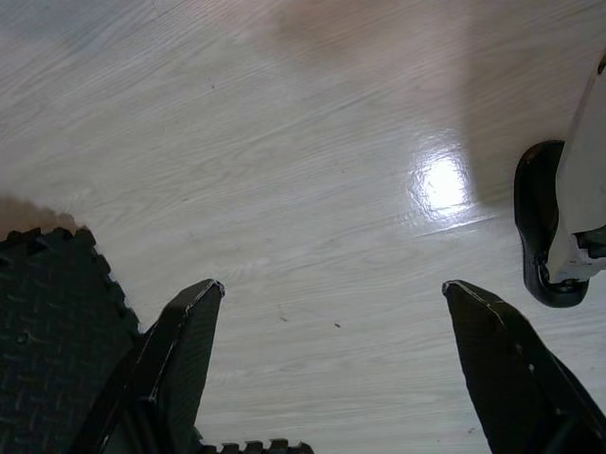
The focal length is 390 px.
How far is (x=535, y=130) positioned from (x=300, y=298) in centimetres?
39.1

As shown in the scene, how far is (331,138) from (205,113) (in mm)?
175

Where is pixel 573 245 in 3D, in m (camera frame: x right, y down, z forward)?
(0.229, 0.018, 0.326)

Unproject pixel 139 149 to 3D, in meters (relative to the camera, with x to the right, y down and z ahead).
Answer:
(-0.245, -0.111, 0.574)

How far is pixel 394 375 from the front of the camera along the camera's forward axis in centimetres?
61.3

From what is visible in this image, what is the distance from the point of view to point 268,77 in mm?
483

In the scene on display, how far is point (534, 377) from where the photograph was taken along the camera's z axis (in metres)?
0.069

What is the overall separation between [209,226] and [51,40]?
1.085 ft

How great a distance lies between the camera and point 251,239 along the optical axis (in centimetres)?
59.1

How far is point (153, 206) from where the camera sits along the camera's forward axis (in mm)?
612

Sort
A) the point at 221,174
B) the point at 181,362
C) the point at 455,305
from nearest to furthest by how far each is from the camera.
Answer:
1. the point at 181,362
2. the point at 455,305
3. the point at 221,174

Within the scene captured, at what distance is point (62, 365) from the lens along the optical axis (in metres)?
0.612

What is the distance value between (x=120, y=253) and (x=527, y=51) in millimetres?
656

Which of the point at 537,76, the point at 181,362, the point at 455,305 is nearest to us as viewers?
the point at 181,362

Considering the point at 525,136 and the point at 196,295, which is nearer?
the point at 196,295

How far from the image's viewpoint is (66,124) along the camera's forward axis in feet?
1.904

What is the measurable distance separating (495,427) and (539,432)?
14 millimetres

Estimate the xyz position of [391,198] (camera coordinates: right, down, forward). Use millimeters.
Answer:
(117, -36, 517)

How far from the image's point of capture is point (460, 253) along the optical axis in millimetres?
522

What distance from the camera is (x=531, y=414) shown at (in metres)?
0.070

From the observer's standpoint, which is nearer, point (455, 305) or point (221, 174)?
point (455, 305)

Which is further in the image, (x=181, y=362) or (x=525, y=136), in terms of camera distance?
(x=525, y=136)

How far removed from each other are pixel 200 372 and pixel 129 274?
0.656 metres
